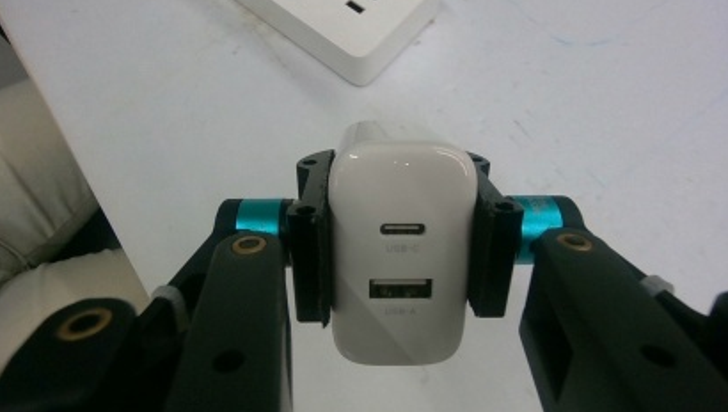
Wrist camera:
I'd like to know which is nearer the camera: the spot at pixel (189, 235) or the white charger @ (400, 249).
The white charger @ (400, 249).
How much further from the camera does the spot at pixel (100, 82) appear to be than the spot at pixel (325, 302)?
158 mm.
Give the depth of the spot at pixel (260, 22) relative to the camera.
267 mm.
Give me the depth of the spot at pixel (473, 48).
258 mm.
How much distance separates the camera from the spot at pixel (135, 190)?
231 mm.
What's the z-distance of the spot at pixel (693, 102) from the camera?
244 mm.
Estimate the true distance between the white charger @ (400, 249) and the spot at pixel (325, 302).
23 mm.
